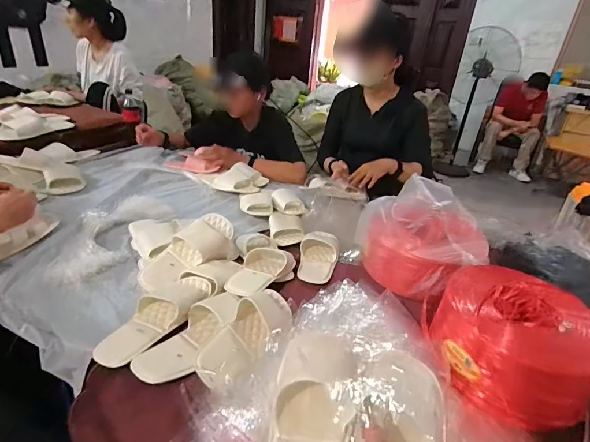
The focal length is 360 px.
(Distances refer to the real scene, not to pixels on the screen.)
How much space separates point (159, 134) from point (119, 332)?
42.33 inches

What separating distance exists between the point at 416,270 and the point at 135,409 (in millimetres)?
613

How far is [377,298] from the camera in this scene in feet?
2.31

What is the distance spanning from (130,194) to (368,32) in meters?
1.02

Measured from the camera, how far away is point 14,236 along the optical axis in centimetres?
87.3

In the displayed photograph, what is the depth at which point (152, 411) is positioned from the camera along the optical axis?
0.57 m

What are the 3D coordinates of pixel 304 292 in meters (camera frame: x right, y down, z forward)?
(0.021, 0.167, 0.841)

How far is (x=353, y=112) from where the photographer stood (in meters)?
1.49

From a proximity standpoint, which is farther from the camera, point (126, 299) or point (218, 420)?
point (126, 299)

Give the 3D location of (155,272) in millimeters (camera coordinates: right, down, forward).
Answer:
(-319, 118, 819)

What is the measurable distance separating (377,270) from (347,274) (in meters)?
0.08

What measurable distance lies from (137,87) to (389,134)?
4.872 ft

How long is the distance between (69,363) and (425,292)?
2.458ft

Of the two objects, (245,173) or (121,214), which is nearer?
(121,214)

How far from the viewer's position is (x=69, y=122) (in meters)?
1.53

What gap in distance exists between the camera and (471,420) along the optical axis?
20.71 inches

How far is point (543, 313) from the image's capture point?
612 mm

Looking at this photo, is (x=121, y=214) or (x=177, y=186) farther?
(x=177, y=186)

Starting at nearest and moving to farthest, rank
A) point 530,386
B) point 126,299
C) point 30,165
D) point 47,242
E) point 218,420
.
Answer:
point 218,420 < point 530,386 < point 126,299 < point 47,242 < point 30,165

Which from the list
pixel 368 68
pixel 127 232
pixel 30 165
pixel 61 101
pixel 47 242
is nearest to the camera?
pixel 47 242

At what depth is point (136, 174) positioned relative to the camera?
135.0 cm

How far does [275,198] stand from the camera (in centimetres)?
124.9

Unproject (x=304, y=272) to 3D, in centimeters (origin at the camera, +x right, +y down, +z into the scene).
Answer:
(2.4, 12.9, 89.1)
